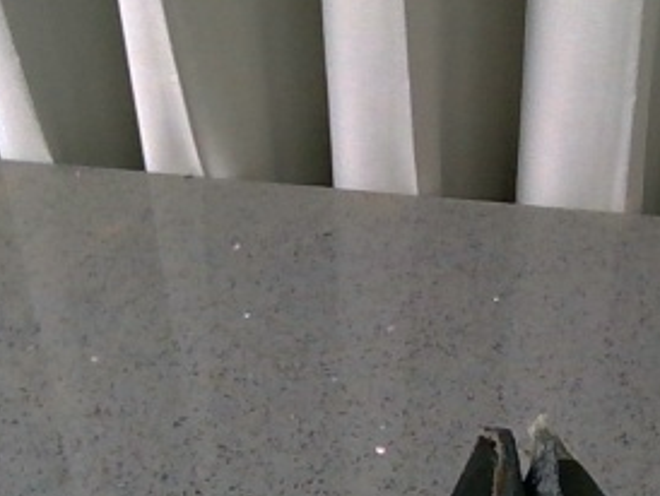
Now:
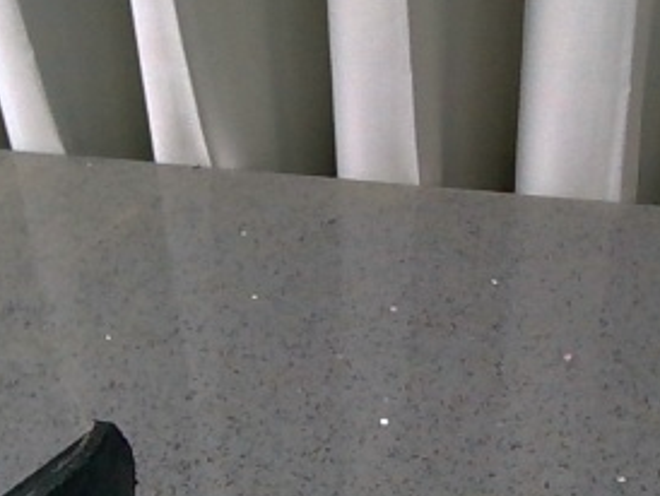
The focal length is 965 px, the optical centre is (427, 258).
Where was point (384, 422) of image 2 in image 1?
[380, 451]
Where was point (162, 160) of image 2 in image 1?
[153, 169]
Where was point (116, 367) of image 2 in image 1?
[102, 391]
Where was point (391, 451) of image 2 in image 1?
[387, 482]
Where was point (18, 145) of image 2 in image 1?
[5, 154]
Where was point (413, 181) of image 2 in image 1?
[411, 191]
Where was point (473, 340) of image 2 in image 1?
[473, 362]
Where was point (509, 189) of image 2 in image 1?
[510, 198]
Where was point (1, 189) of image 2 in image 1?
out of view
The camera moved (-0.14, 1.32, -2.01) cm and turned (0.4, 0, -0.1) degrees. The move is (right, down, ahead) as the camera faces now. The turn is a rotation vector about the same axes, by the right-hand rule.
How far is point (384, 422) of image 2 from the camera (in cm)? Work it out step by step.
In image 1: (380, 451)
Lens distortion: small
Corrected for the turn = (380, 451) rotated by (-0.4, 0, 0.1) degrees = (380, 458)
Disparity in y = 458 − 422 = 36 px
Pixels from centre = 458 − 258 = 200 px
Depth = (focal length × move down − pixels from centre × move ahead) / disparity = (965 × 1.32 − 200 × (-2.01)) / 36 = (1273.8 − (-402)) / 36 = 1675.8 / 36 = 46.5 cm
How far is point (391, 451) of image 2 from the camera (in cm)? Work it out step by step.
In image 1: (387, 482)
Lens distortion: small
Corrected for the turn = (387, 482) rotated by (-0.4, 0, 0.1) degrees = (387, 489)
Disparity in y = 489 − 451 = 38 px
Pixels from centre = 489 − 258 = 231 px
Depth = (focal length × move down − pixels from centre × move ahead) / disparity = (965 × 1.32 − 231 × (-2.01)) / 38 = (1273.8 − (-464.31)) / 38 = 1738.11 / 38 = 45.7 cm
